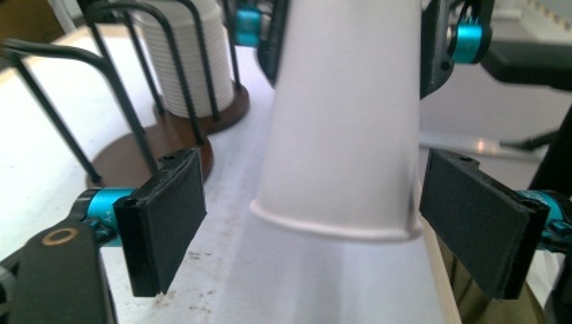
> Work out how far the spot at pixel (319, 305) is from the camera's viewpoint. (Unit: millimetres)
It's roughly 182 mm from the lens.
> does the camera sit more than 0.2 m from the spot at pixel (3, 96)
yes
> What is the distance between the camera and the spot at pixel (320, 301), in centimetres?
Somewhere near 18.4 cm.
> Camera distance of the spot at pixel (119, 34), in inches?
It's roughly 20.5 in from the lens.
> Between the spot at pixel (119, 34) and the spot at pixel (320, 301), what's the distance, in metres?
I'd say 0.562 m.
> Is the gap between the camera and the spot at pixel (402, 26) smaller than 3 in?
no
